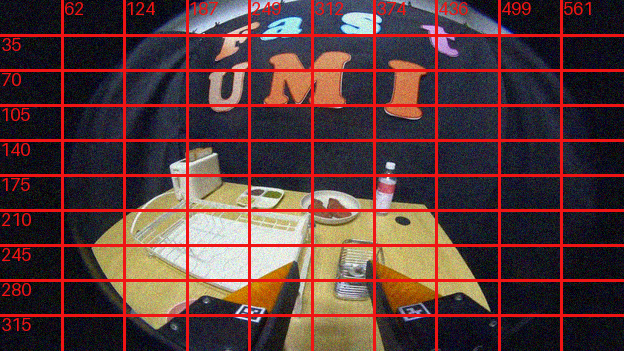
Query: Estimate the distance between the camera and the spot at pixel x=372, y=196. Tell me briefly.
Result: Around 0.715 meters.
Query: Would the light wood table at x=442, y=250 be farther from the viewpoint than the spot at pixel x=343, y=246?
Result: Yes
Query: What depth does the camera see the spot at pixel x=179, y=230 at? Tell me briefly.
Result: 0.381 meters from the camera.
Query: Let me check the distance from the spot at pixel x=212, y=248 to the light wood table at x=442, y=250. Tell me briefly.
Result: roughly 0.567 meters
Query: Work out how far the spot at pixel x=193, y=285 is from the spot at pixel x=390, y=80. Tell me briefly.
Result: 0.894 meters or so.
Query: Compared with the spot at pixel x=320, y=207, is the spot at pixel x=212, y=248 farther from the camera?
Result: No
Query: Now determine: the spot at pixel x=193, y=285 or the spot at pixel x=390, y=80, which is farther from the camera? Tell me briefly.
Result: Probably the spot at pixel x=390, y=80.
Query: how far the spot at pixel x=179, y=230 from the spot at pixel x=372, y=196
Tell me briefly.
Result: The distance is about 0.707 meters.
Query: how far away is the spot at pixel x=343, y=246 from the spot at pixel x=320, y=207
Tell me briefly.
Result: About 0.285 meters.
